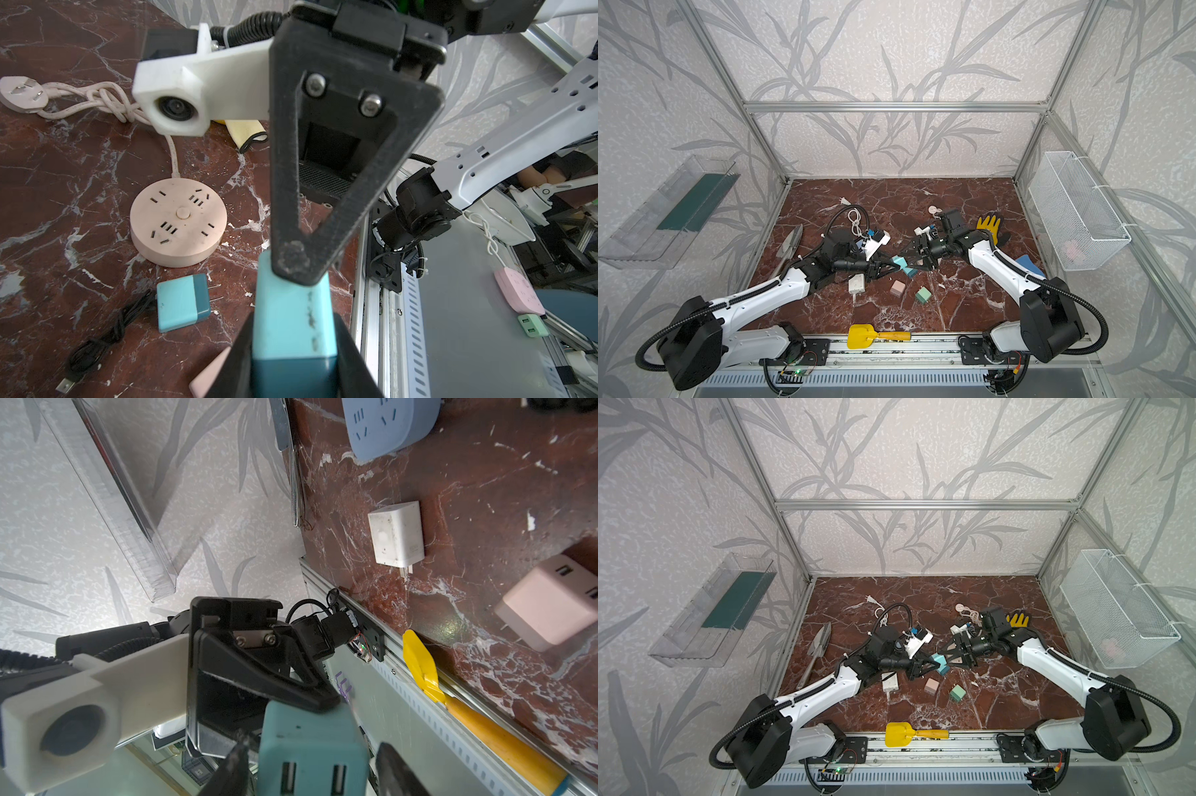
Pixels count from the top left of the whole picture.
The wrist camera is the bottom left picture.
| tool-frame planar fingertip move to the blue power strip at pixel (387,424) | right by 63 millimeters, up by 131 millimeters |
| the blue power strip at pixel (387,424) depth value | 204 millimeters |
